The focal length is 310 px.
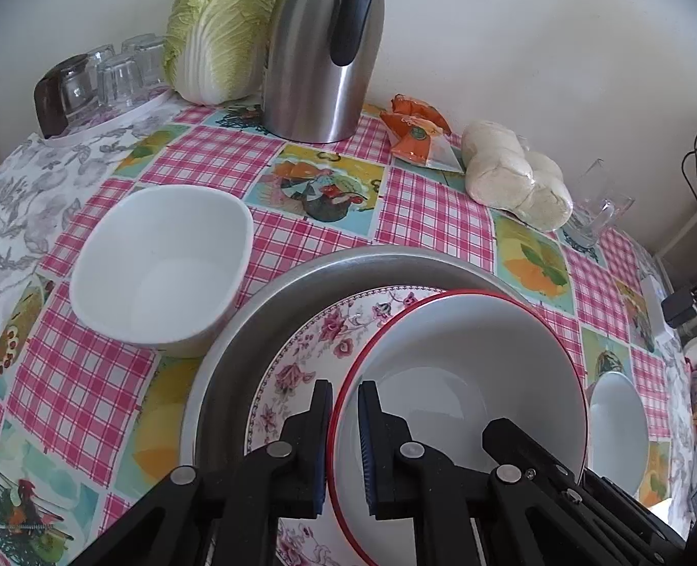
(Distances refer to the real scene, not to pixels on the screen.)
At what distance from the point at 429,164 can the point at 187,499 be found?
36.3 cm

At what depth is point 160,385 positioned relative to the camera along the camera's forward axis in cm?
16.5

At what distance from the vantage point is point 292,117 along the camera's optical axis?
12.38 inches

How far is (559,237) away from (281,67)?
0.405 metres

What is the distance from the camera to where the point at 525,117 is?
0.413 m

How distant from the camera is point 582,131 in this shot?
0.389m

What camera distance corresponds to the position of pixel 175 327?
0.615 ft

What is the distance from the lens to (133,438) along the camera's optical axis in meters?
0.142

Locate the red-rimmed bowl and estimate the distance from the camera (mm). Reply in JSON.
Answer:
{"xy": [465, 355], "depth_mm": 145}

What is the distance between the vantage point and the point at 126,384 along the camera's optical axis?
15.9 centimetres

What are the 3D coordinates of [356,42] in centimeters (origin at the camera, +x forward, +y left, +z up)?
(20.8, -0.8, 20.6)

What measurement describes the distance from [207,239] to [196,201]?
2.9cm

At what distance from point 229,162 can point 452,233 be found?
235 millimetres

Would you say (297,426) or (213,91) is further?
(213,91)

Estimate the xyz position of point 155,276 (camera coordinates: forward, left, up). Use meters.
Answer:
(0.203, 0.144, 0.007)

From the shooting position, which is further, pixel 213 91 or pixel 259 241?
pixel 213 91

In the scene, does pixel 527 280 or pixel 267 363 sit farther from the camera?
pixel 527 280

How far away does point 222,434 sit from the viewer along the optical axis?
0.116 m
